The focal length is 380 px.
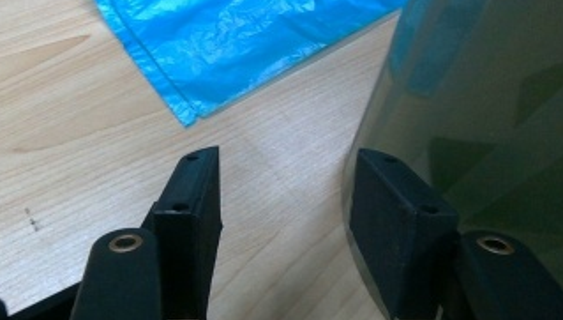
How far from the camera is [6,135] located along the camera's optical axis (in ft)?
0.54

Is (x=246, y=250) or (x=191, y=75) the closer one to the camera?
(x=246, y=250)

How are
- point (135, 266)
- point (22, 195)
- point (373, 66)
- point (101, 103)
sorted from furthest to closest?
point (373, 66) → point (101, 103) → point (22, 195) → point (135, 266)

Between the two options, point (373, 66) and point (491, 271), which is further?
point (373, 66)

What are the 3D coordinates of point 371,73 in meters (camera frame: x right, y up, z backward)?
(0.049, 0.047, -0.216)

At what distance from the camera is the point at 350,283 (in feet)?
0.52

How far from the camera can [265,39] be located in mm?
217

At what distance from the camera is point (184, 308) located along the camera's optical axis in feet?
0.26

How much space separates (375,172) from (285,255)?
0.08 meters

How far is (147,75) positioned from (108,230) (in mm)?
84

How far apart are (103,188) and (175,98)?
0.187 feet

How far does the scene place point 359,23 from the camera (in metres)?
0.23

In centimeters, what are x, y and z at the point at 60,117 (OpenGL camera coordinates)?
(-10.5, 2.0, -17.4)

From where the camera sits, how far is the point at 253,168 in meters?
0.18

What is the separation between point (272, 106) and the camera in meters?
0.20

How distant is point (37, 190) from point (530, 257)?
6.73 inches

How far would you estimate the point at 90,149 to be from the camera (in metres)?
0.17

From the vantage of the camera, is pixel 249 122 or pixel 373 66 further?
pixel 373 66

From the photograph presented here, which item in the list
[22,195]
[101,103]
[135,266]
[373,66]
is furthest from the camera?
[373,66]

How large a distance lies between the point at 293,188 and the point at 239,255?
0.04m

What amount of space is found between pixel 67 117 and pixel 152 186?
5.6cm

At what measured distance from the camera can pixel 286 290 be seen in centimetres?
15.1

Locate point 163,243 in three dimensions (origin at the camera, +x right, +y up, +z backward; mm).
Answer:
(-24, -17, -75)
